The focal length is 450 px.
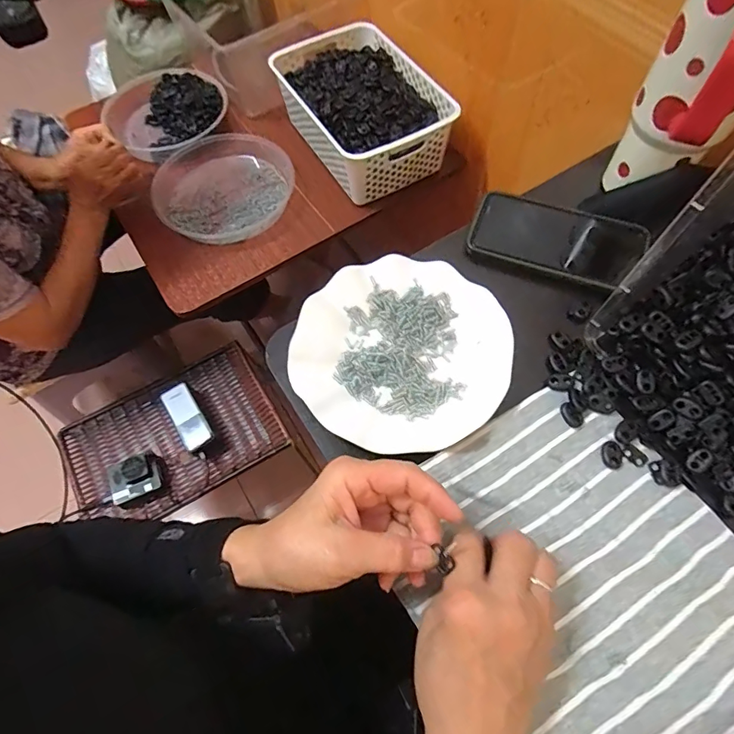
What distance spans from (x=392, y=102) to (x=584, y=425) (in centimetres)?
63.1

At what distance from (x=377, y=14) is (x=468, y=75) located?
1.447 feet

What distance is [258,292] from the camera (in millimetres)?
1038

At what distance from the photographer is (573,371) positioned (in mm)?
389

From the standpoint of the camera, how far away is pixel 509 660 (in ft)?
0.806

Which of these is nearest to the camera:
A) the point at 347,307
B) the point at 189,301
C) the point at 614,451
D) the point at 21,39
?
the point at 614,451

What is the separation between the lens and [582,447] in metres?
0.364

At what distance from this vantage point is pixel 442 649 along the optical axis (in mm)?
253

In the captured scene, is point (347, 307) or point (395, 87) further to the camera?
point (395, 87)

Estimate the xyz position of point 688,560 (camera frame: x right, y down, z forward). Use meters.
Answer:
(0.230, 0.139, 0.323)

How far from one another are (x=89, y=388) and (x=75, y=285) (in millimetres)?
410

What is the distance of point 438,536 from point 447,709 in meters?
0.090

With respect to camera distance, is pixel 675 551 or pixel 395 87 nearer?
pixel 675 551

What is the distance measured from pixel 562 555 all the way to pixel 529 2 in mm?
662

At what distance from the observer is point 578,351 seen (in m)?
0.396

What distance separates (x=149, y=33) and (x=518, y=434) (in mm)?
1372

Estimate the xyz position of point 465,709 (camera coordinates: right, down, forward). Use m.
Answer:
(0.053, 0.186, 0.244)

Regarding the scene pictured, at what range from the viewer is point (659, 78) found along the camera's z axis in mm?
377

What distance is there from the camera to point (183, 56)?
3.590ft

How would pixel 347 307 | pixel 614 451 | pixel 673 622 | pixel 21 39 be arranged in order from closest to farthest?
pixel 673 622 < pixel 614 451 < pixel 347 307 < pixel 21 39

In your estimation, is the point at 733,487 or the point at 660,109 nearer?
the point at 733,487

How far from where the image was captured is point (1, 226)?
0.667m

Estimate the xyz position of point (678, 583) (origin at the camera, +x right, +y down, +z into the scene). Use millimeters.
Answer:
(220, 153, 318)
